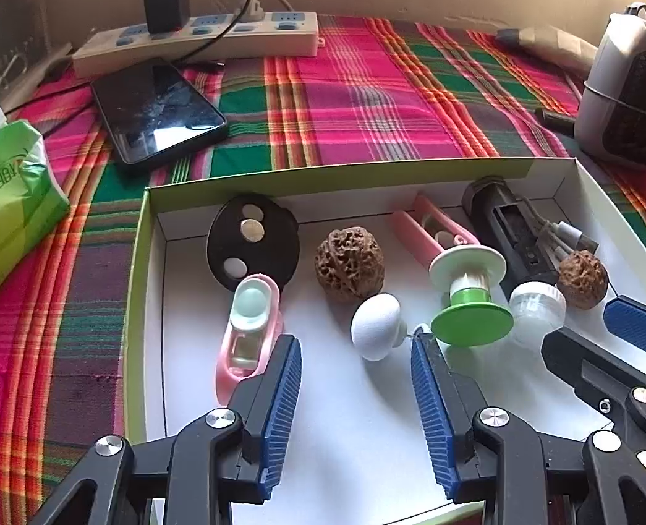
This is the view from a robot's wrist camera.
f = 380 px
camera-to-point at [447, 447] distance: 7.2 cm
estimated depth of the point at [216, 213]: 17.2 cm
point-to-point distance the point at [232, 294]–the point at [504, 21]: 56.4 cm
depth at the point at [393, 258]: 18.0 cm
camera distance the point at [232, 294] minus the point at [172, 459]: 9.6 cm
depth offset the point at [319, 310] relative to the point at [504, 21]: -28.2 cm
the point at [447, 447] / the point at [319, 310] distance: 9.6 cm
